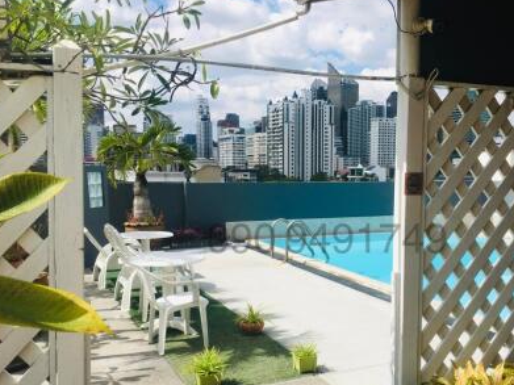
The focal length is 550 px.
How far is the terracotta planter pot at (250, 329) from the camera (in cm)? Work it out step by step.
Opposite edges: (238, 327), (263, 328)
Physical span: about 24.3 cm
Apparent span = sqrt((263 - 238)^2 + (328 - 327)^2) = 25 px
Distance = focal length * physical span / apparent span = 550 * 24.3 / 25 = 534.6 cm
